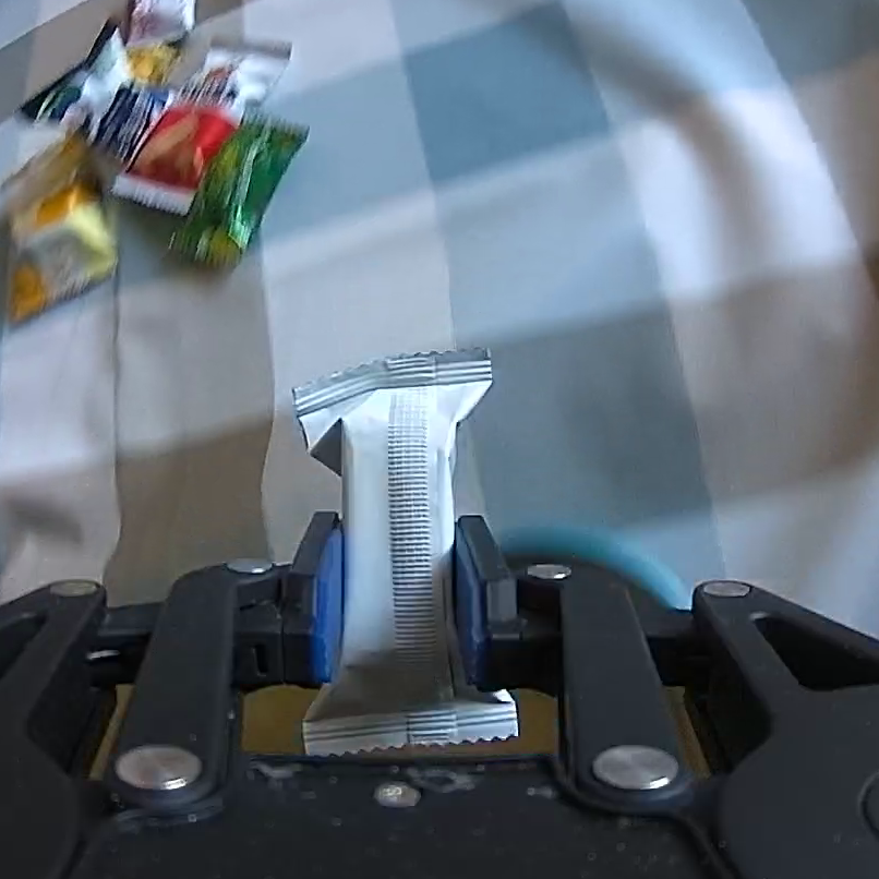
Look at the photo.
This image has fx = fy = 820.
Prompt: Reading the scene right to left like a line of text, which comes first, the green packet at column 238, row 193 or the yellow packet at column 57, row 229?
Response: The green packet

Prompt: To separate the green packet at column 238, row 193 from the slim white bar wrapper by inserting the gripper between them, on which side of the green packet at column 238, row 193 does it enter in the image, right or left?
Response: Right

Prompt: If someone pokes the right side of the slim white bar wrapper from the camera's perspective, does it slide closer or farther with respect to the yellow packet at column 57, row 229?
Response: Closer

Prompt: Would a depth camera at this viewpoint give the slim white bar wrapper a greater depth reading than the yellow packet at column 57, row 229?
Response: No

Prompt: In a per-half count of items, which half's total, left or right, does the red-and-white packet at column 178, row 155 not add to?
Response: Right

